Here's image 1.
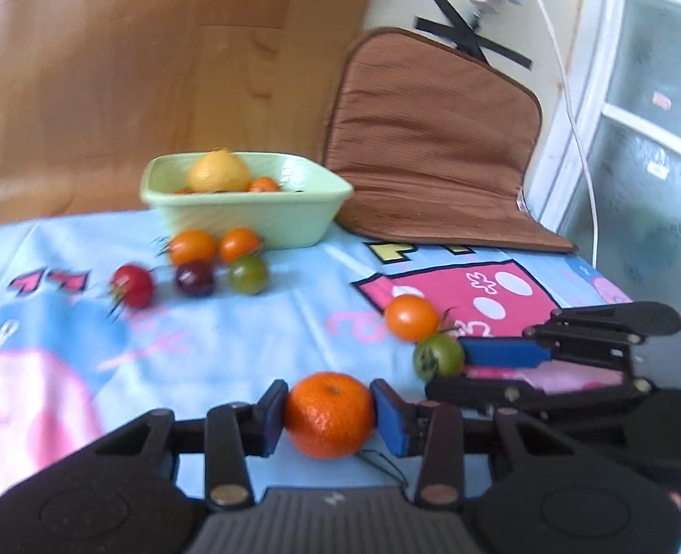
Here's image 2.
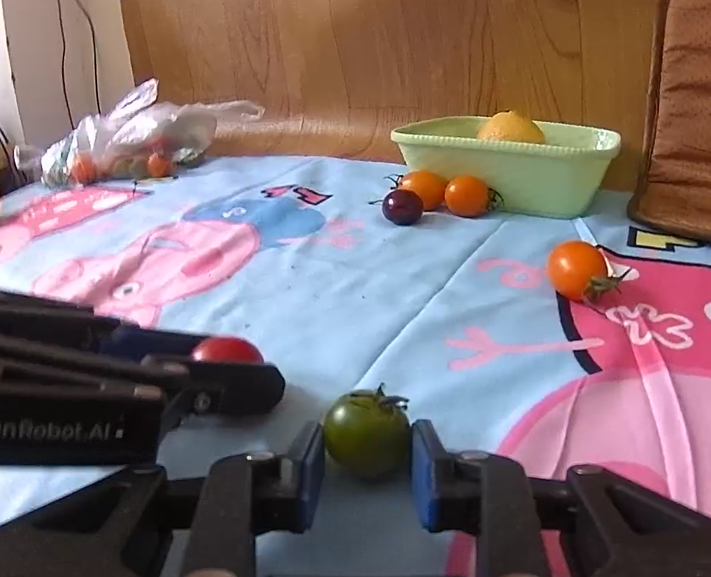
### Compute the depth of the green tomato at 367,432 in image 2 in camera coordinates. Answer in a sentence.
It's roughly 132 millimetres from the lens.

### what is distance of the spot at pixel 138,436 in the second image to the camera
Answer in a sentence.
Its depth is about 113 millimetres.

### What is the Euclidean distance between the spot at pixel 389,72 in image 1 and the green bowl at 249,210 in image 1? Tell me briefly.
Around 266 millimetres, point to point.

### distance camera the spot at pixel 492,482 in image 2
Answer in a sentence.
It's about 84 millimetres away.

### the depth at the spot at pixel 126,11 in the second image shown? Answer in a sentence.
It's about 692 millimetres away.

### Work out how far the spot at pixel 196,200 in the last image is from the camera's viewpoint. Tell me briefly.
Roughly 452 millimetres.

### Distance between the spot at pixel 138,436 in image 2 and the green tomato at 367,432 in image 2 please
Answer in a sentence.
That's roughly 58 millimetres.

